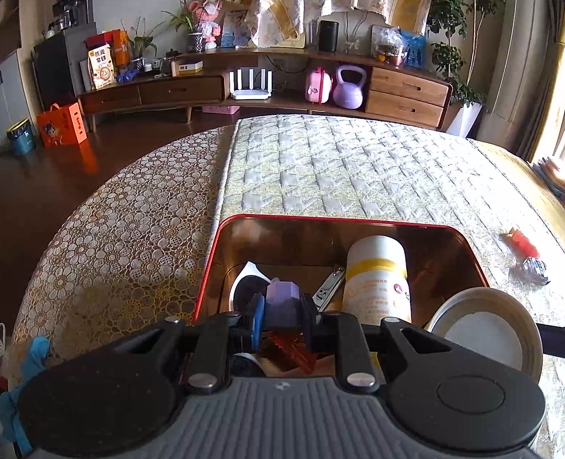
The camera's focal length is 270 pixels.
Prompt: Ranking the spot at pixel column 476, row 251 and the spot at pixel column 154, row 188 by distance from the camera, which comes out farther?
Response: the spot at pixel column 154, row 188

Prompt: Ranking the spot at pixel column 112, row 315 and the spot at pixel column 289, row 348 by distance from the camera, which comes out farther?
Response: the spot at pixel column 112, row 315

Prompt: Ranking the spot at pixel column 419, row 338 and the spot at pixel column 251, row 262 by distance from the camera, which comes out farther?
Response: the spot at pixel column 251, row 262

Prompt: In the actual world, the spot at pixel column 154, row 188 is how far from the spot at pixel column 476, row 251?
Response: about 38.6 centimeters

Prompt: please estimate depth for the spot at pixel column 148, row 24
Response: about 132.8 centimeters

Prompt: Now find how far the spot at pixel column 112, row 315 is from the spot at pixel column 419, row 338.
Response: about 21.6 centimeters

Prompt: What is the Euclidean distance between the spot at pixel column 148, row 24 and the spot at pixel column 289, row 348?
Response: about 215.5 centimeters

